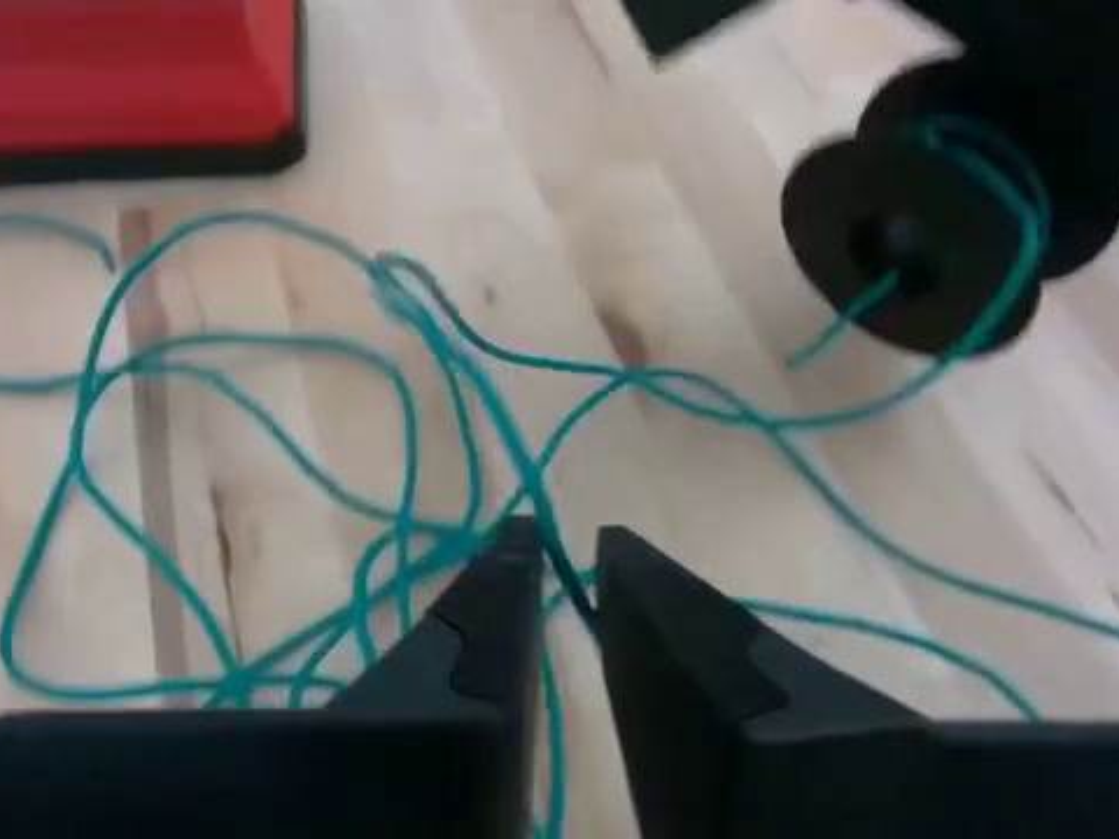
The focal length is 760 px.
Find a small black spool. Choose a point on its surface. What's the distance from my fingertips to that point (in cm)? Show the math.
Where the fingertips would meet: pixel (574, 552), depth ≈ 10.9 cm
Small black spool: pixel (887, 206), depth ≈ 17.3 cm
Ahead = object depth - fingertip depth = 17.3 - 10.9 = 6.4 cm
Right of the fingertips ≈ 7.9 cm
Down from the fingertips ≈ -6.9 cm
Distance = √(ahead² + right² + down²) = √(6.4² + 7.9² + (-6.9)²) = 12.3 cm
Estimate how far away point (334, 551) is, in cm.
18.2
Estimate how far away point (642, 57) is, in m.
0.290
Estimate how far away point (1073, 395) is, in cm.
22.1
